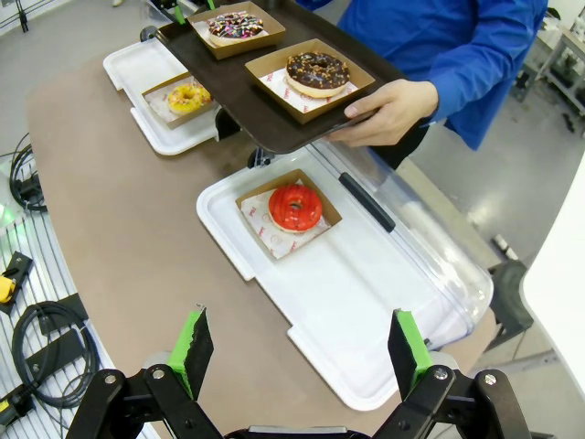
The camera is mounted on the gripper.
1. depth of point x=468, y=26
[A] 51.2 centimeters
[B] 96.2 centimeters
A
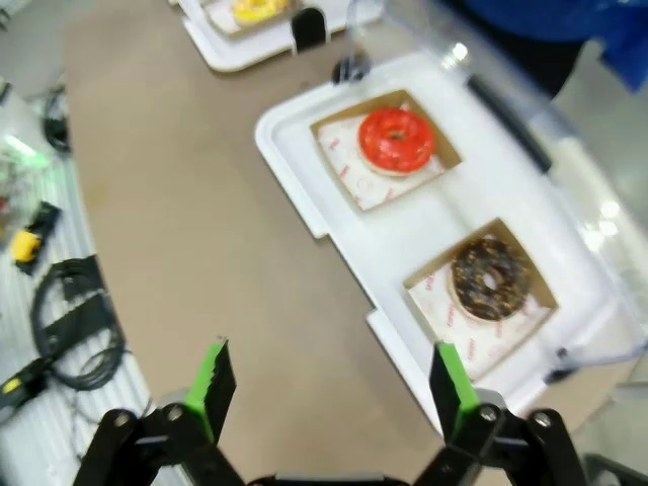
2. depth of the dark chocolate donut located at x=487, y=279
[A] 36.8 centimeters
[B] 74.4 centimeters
A
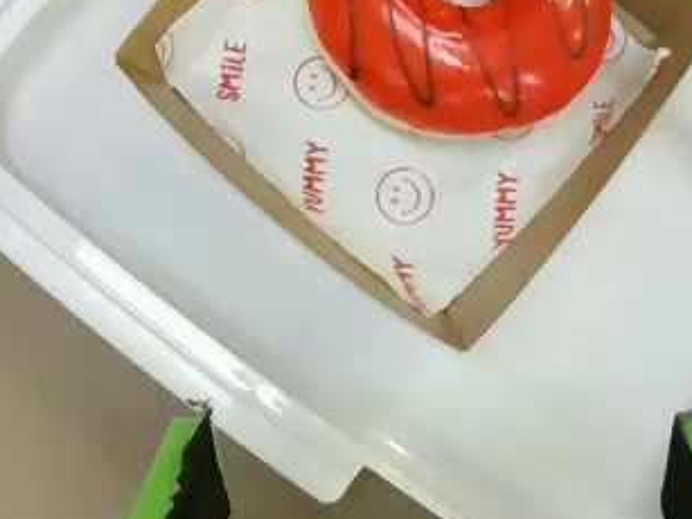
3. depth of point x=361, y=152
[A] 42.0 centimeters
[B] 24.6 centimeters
B
